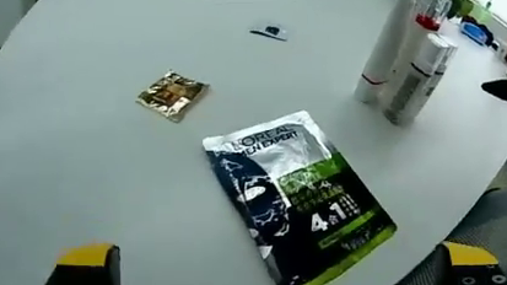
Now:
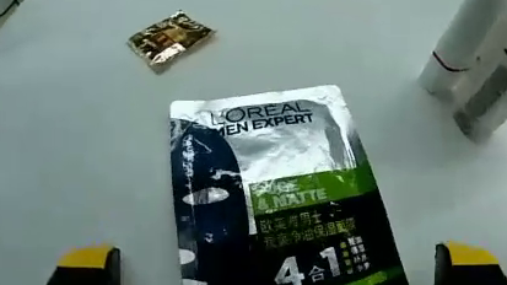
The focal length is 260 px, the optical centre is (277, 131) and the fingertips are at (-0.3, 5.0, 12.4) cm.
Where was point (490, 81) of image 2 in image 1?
[403, 86]
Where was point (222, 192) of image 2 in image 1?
[261, 188]
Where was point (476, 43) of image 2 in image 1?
[391, 61]
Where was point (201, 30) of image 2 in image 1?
[195, 85]
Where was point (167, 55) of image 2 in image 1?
[178, 107]
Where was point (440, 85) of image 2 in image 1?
[369, 95]
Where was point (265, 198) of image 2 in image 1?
[289, 185]
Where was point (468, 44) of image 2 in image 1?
[386, 63]
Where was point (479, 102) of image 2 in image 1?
[398, 101]
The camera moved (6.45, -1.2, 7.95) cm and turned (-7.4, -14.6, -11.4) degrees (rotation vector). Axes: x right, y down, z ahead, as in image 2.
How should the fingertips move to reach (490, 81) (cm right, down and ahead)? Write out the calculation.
In image 1: (403, 86)
Lens distortion: too large to triangulate
Depth ≈ 14.5 cm
Right of the camera ≈ 16.2 cm
Down from the camera ≈ -3.8 cm
Offset = (right, down, depth) − fingertips = (16.2, -3.8, 14.5) − (-0.3, 5.0, 12.4) = (16.5, -8.8, 2.1) cm
Is that point where the fingertips would close? no
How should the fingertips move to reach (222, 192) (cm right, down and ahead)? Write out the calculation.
In image 1: (261, 188)
Lens distortion: small
With the camera's turn undone = (261, 188) rotated by (7.4, 14.6, 11.4) degrees = (320, 156)
Disparity in x = 320 − 222 = 98 px
Pixels from centre = 320 − 277 = 43 px
Depth = (focal length × move right − pixels from centre × move ahead) / disparity = (260 × 6.45 − 43 × 7.95) / 98 = (1677 − 341.85) / 98 = 1335.15 / 98 = 13.6 cm
Right of the camera = (x − centre x) × depth / focal length = (222 − 277) × 13.6 / 260 = -2.9 cm
Down from the camera = (y − centre y) × depth / focal length = (192 − 131) × 13.6 / 260 = 3.2 cm
Offset = (right, down, depth) − fingertips = (-2.9, 3.2, 13.6) − (-0.3, 5.0, 12.4) = (-2.6, -1.8, 1.2) cm
Is that point where the fingertips would close? maybe
